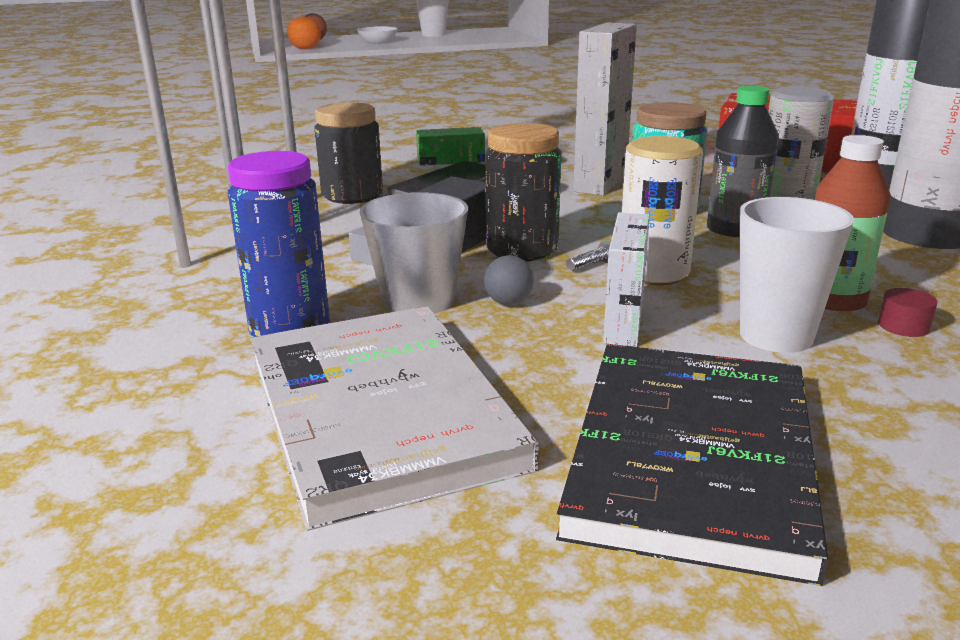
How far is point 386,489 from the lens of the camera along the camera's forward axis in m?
0.473

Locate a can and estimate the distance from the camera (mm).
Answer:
(667, 201), 716 mm

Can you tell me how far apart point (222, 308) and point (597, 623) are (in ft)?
1.494

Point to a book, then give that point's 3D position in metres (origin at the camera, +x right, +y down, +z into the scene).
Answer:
(385, 415), at (-0.060, 0.060, 0.526)

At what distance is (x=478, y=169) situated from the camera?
42.09 inches

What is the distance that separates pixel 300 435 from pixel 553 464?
0.156 meters

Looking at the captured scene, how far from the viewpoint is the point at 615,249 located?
620 mm

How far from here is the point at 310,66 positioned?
1.843 metres

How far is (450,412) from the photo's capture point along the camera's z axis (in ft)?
1.732

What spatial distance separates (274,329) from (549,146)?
30.4 centimetres

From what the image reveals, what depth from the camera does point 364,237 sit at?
0.797 m

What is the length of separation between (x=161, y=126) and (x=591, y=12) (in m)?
2.229

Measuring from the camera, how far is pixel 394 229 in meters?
0.659

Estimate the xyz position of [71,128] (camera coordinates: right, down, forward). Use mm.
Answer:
(-657, -308, 1340)

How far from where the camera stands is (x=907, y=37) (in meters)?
0.893

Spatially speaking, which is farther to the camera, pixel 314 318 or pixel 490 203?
pixel 490 203

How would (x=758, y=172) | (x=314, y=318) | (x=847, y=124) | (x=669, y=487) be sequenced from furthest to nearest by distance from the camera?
(x=847, y=124), (x=758, y=172), (x=314, y=318), (x=669, y=487)

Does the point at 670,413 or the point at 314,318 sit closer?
the point at 670,413

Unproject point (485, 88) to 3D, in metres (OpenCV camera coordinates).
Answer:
(0.011, -0.442, 1.592)
